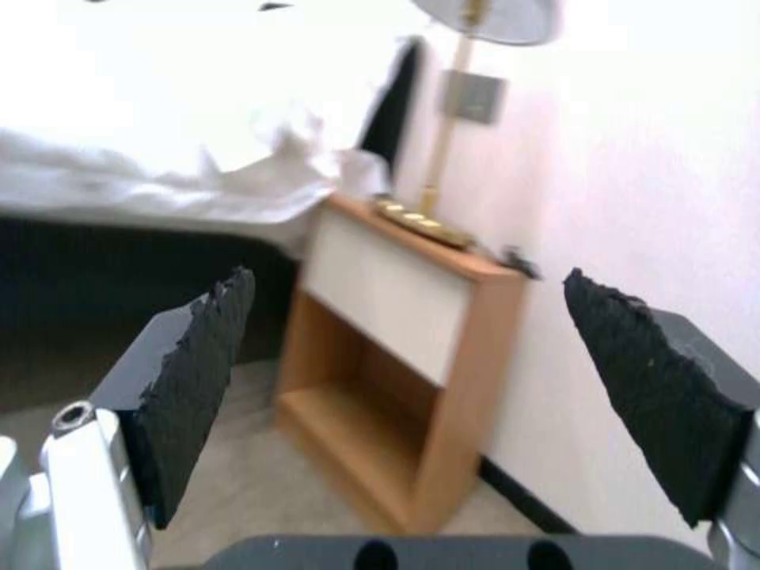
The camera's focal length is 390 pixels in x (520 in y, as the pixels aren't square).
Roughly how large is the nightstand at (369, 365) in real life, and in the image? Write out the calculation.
Physical size ~ 48.9 cm
Edges: (286, 342), (496, 402)
Apparent size = sqrt((496 - 286)**2 + (402 - 342)**2) = 218 px
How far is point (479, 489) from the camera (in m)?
0.985
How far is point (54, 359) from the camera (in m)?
0.738
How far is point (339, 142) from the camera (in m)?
0.939
